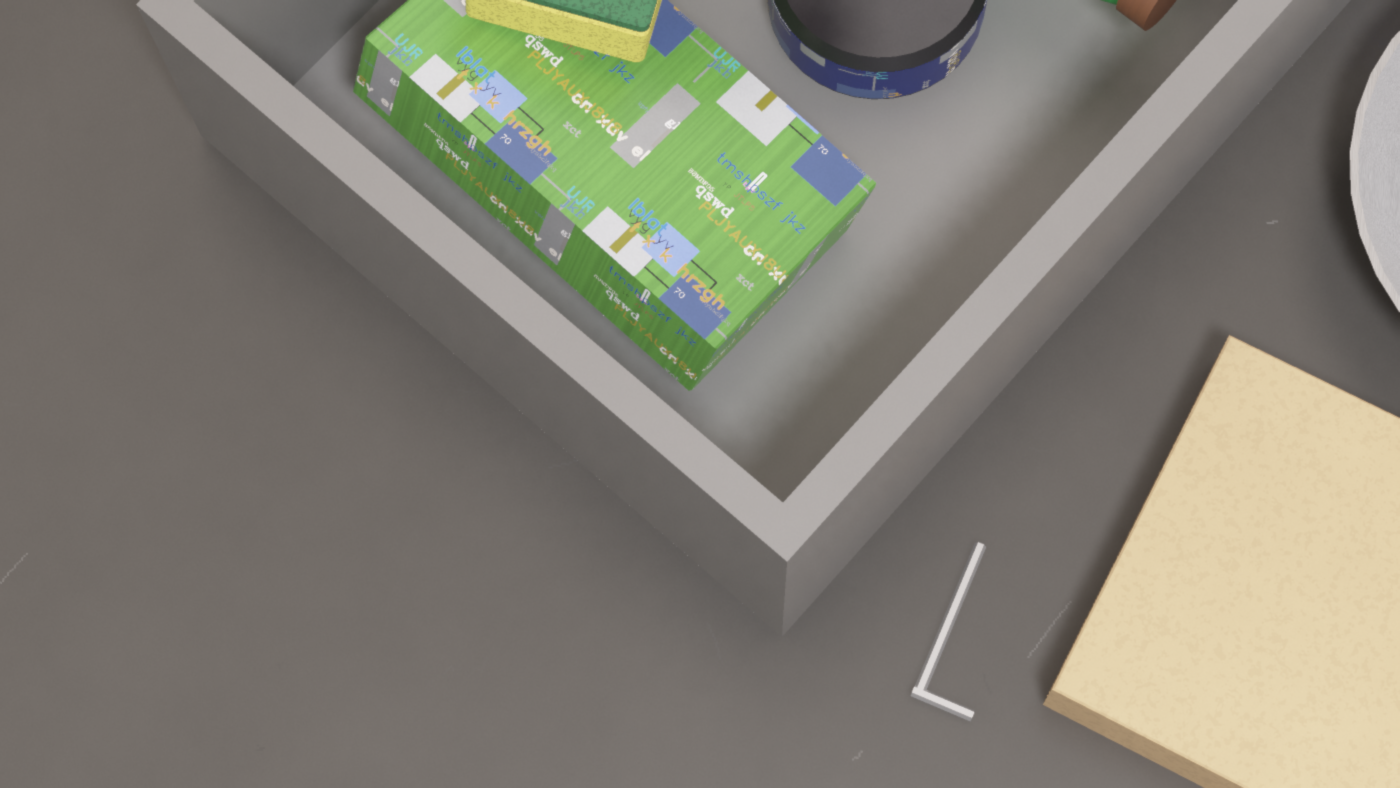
The depth of the hex key at 943,638 is 39.8 inches.
The point at 537,709 sits 39.7 inches from the camera.
The estimated depth of the box at 623,168 from the camera is 39.2 inches.
From where the picture was taken, the point at 227,411 is about 41.1 inches away.
The Euclidean distance from the box at 623,168 to the point at 999,612 measures 8.4 inches.
Between the point at 227,411 and the hex key at 943,638, the distance is 11.1 inches.
The depth of the point at 999,612 is 40.0 inches.
